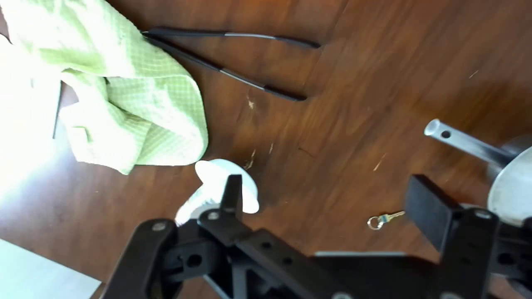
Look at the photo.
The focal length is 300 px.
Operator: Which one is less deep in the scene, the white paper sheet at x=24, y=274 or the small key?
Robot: small key
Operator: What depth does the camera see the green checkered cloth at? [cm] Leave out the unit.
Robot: 51.9
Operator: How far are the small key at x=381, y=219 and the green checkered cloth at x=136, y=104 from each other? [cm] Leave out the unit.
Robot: 49.9
